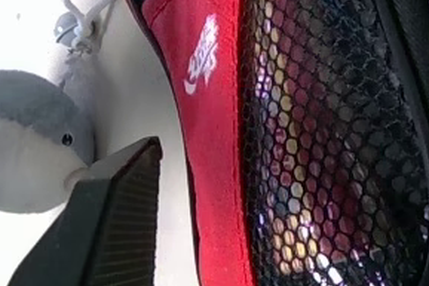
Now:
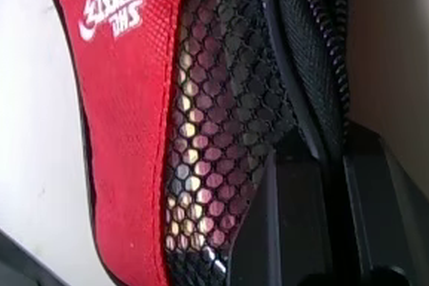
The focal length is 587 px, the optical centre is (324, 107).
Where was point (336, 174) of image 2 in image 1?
moved
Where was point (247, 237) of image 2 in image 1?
on the gripper
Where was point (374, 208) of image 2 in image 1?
on the gripper
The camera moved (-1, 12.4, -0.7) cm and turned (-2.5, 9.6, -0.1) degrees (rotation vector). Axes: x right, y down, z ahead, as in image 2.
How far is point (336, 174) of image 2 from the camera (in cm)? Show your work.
Match in image 1: it moved, so can't triangulate
Estimated depth: about 11.2 cm
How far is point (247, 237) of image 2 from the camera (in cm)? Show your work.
Match in image 1: it moves with the camera, so can't triangulate
Estimated depth: about 9.5 cm
